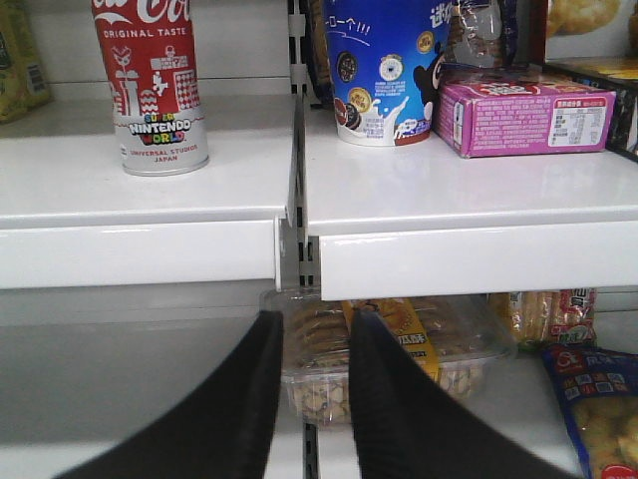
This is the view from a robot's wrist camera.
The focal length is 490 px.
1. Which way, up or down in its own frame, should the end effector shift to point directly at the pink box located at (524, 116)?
up
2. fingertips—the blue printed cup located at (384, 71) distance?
23.2 cm
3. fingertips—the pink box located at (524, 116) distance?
22.7 cm
